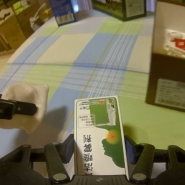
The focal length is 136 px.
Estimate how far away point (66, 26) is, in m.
0.51
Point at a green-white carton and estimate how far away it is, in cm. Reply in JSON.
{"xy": [99, 134], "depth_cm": 13.1}
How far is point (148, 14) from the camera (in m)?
0.48
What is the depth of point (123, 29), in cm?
41.8
